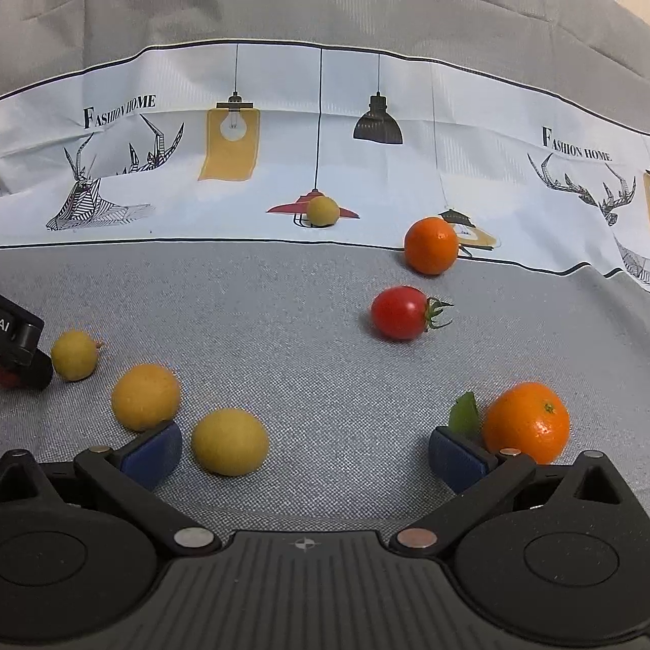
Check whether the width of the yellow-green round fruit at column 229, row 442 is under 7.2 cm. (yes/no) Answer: Yes
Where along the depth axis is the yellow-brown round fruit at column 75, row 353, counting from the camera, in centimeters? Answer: 16.4 cm
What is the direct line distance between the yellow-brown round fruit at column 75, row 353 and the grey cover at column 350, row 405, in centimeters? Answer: 13.7 cm
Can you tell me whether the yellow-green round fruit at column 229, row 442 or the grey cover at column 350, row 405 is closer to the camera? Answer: The yellow-green round fruit
